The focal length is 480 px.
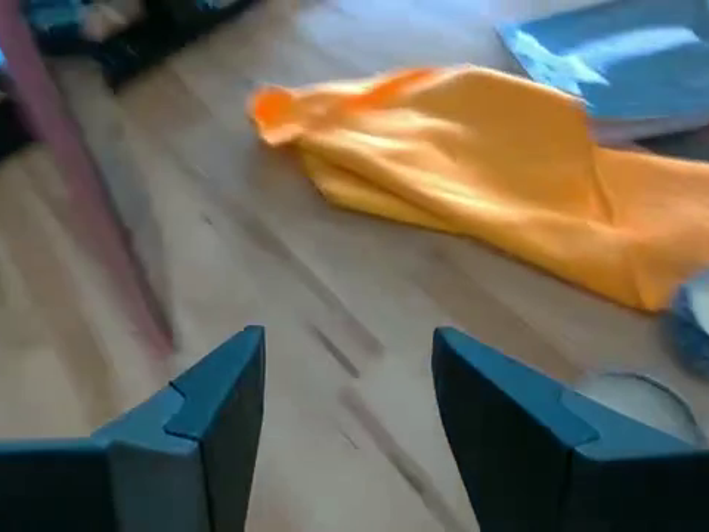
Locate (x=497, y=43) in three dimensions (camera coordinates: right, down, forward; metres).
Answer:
(0.127, -0.200, 0.440)

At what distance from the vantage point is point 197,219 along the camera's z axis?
1.240ft

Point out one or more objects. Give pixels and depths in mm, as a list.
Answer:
- cloth [477,148]: 355 mm

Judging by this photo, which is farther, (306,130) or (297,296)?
(306,130)

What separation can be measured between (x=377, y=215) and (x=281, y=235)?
74 millimetres

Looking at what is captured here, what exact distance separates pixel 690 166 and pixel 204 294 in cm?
33.2

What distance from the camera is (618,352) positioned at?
28.7 centimetres

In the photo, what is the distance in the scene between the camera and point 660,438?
0.211 feet

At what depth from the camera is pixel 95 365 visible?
322 millimetres

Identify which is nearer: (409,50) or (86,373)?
(86,373)

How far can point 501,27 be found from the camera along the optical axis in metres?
0.430

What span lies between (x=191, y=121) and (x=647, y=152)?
0.373 m

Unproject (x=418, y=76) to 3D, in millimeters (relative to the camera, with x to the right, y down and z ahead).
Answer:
(53, -160, 408)

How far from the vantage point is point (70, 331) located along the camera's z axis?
1.110 ft

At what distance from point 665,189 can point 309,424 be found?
26.4 centimetres

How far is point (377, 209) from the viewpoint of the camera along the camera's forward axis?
349 mm

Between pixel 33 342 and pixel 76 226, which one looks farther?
pixel 76 226

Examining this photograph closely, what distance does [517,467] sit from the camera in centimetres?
7.2
